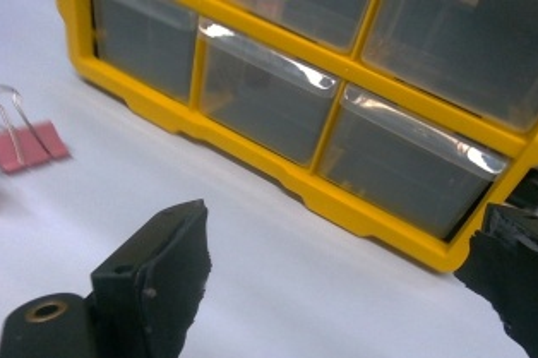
Looking at this picture, how long is the drawer seen at [410, 167] (cm)? Answer: Around 11.0 cm
So how far is the organizer seen at [396, 108] from the binder clip seen at [23, 146] (cm)? Answer: Around 25.4 cm
